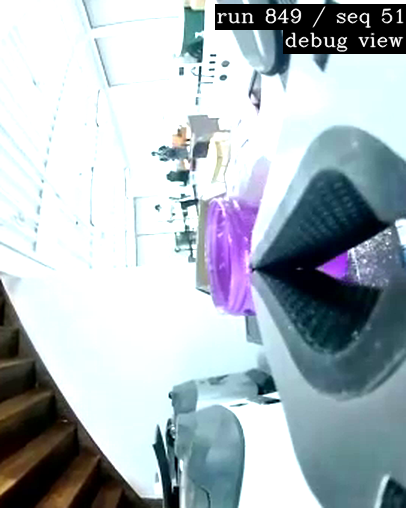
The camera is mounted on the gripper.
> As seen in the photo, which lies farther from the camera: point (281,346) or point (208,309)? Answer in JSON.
{"result": "point (208,309)"}
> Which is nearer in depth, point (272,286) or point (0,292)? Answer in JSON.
{"result": "point (272,286)"}
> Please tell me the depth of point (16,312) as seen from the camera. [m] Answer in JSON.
{"result_m": 1.31}
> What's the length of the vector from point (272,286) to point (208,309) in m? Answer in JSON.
{"result_m": 1.55}
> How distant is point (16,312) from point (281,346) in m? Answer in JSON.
{"result_m": 1.95}
